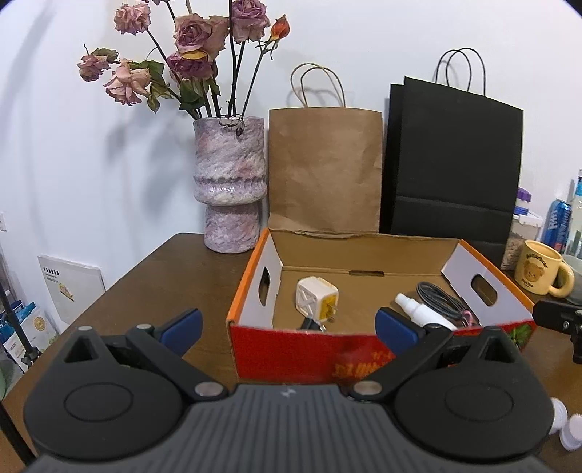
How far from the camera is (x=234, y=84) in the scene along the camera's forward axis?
35.3cm

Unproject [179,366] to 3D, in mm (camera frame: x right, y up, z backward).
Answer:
(-31, -35, -68)

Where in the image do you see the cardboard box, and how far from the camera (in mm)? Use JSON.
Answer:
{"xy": [327, 349], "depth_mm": 204}

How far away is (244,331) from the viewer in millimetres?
202

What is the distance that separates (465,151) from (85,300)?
116.2 cm

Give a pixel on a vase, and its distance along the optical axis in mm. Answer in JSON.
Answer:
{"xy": [229, 182], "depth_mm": 426}

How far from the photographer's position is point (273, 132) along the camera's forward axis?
18.49 inches

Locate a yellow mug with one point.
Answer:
(541, 272)

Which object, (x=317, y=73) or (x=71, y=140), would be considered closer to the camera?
(x=317, y=73)

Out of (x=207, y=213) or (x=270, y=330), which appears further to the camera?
(x=207, y=213)

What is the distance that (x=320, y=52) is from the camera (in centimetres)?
43.0

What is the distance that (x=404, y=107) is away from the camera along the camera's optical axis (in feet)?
1.184

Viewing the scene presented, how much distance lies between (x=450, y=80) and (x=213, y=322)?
61.0 cm

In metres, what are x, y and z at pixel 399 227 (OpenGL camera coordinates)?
(0.183, 0.025, -0.426)

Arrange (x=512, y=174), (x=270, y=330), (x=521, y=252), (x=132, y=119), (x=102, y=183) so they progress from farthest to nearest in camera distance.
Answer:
(x=102, y=183), (x=132, y=119), (x=521, y=252), (x=512, y=174), (x=270, y=330)

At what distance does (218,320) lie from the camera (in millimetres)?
314

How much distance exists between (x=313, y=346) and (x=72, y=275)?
95.2 cm

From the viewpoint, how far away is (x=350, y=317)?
0.326 metres

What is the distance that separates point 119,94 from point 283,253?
1.168 ft

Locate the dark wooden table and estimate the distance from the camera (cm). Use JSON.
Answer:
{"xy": [153, 276], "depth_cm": 40.1}

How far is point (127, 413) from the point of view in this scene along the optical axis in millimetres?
43
